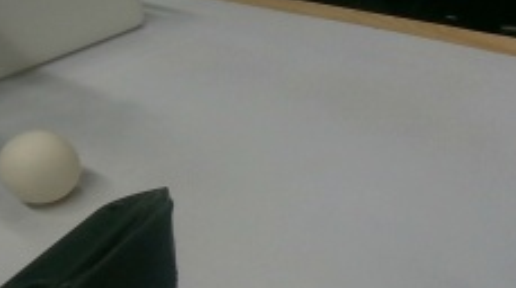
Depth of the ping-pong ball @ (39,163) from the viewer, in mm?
Roughly 253 millimetres.
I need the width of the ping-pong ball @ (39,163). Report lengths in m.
It's about 0.038 metres across.
